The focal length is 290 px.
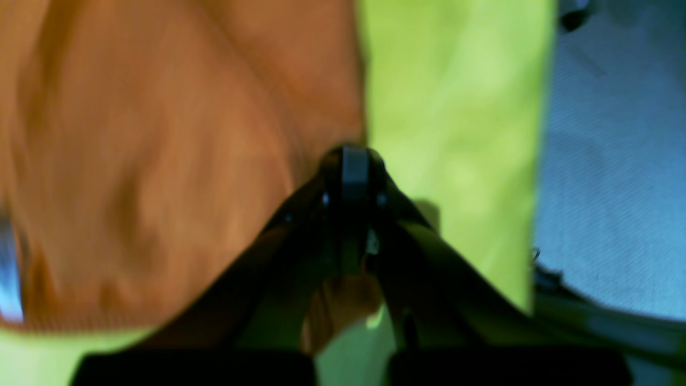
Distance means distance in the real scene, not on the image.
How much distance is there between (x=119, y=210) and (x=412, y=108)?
11.7cm

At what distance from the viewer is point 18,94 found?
9.9 centimetres

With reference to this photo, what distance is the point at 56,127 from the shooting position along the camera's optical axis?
10.2cm

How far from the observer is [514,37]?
0.398 feet

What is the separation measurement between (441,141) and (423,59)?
1.32 inches

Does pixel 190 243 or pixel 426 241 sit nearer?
pixel 426 241

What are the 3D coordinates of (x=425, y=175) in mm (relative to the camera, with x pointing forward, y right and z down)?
(115, 30, -8)

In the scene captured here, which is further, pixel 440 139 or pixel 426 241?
pixel 440 139

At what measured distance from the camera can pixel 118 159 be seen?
4.21 inches

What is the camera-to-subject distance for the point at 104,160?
106mm

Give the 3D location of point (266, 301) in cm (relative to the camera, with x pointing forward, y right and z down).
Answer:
(6.1, -1.7, 2.2)

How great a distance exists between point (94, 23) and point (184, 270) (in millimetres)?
96

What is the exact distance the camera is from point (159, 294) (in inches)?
4.31

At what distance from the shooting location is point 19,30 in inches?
3.87

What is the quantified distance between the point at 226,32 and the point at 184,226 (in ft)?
0.248

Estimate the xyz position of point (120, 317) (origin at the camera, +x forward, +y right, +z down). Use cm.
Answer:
(10.7, -8.5, 4.5)

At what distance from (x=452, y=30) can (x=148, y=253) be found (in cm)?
14.7

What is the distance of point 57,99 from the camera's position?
10.2 centimetres

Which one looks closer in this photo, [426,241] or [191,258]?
[426,241]

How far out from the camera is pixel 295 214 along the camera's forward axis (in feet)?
0.283

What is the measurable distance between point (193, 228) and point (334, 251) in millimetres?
55
